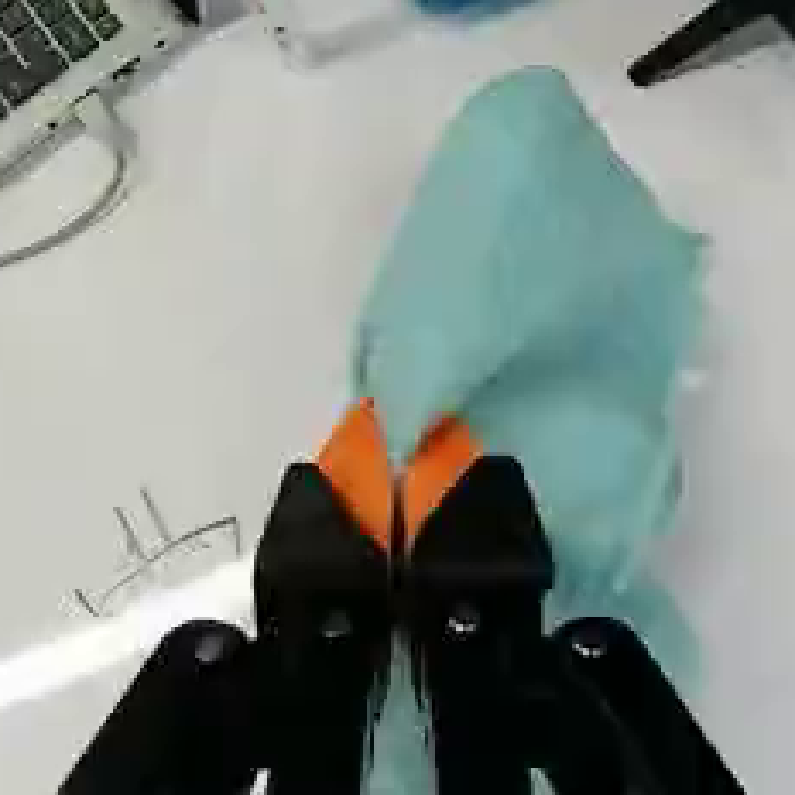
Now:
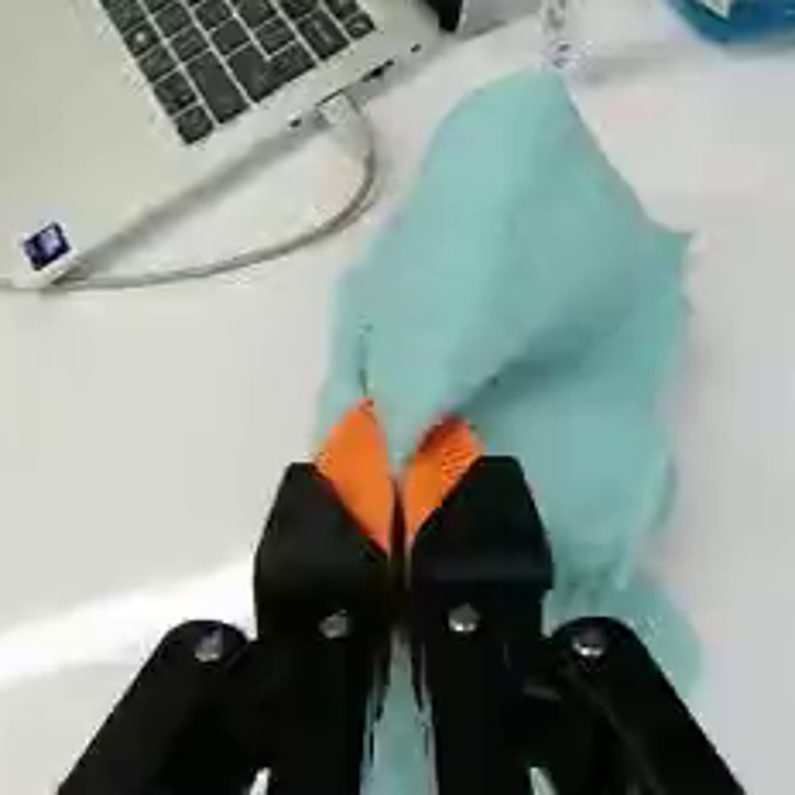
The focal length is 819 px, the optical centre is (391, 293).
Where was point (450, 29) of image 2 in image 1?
[194, 22]
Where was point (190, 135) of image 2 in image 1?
out of view
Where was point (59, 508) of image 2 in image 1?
out of view
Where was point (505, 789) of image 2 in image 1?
on the gripper
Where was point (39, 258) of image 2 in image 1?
out of view
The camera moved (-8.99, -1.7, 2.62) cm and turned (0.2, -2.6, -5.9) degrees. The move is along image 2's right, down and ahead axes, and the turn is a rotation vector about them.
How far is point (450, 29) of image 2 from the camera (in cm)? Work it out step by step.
Same point in image 1: (194, 22)
Lens distortion: small
Without the rotation = (194, 22) rotated by (-0.2, 2.6, 5.9) degrees = (261, 11)
Parallax in x = 261 - 450 = -189 px
Pixels from centre = 261 - 391 = -130 px
Depth = (focal length * move right - pixels from centre * move ahead) / parallax = (819 * (-8.99) - (-130) * 2.62) / (-189) = (-7362.81 - (-340.6)) / (-189) = -7022.21 / (-189) = 37.2 cm
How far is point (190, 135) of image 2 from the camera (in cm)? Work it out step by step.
Same point in image 1: out of view, so can't triangulate
Depth: about 36.5 cm
